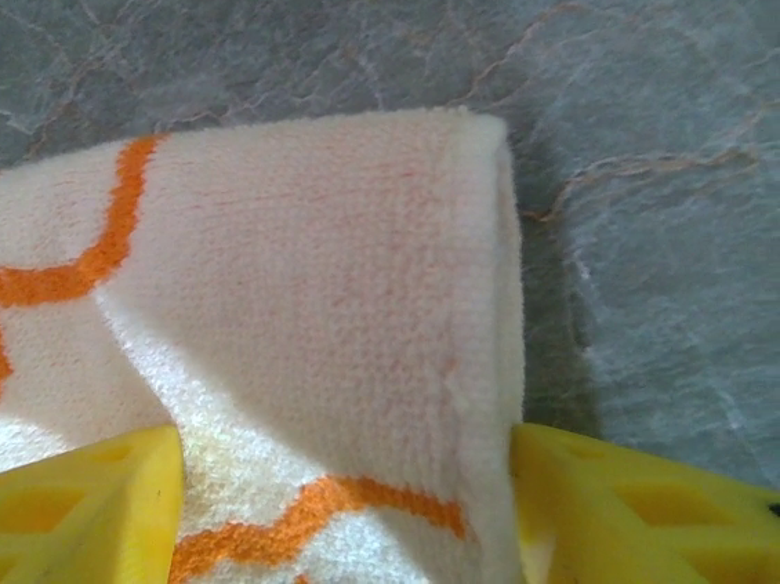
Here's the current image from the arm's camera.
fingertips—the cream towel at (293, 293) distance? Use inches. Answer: 1.3 in
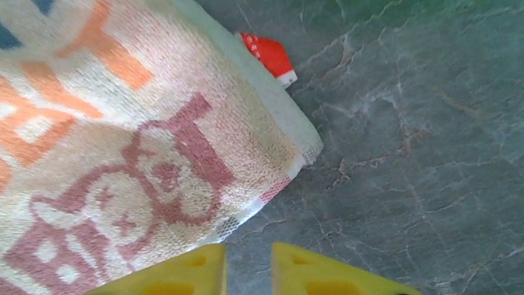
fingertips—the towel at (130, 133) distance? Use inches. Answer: 3.4 in
